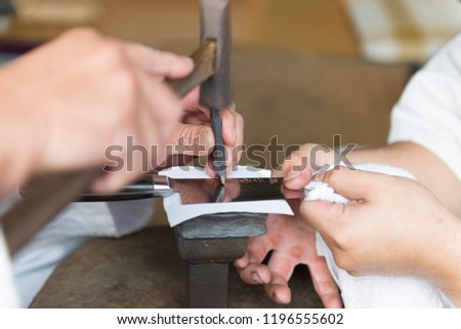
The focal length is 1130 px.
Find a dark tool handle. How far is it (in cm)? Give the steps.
Location: (218, 141)
Edges: (215, 109), (220, 174)
Apparent size = √((220 - 215)² + (174 - 109)²) = 65 px
Actual size ≈ 6.0 cm
Depth = focal length × actual size / apparent size = 1130 × 6.0 / 65 = 104.3 cm
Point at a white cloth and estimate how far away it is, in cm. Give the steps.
Location: (375, 283)
Edges: (322, 182), (402, 306)
Apparent size = √((402 - 322)² + (306 - 182)²) = 148 px
Actual size ≈ 13.4 cm
Depth = focal length × actual size / apparent size = 1130 × 13.4 / 148 = 102.3 cm
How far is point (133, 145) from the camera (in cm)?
84.6
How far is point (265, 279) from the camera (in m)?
1.073
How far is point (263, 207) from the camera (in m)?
1.008
